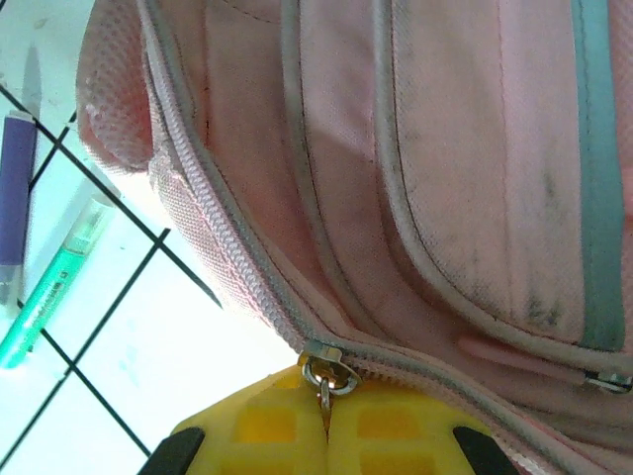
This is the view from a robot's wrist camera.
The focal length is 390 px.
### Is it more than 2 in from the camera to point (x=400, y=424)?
Yes.

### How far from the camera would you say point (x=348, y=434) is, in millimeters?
Roughly 61 mm.

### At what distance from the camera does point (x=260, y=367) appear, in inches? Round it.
Roughly 8 in.

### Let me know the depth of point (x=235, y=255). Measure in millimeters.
Roughly 87 mm.

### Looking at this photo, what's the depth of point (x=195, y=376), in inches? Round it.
Roughly 9 in.

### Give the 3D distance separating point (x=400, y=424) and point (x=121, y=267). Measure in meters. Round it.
Roughly 0.21 m.

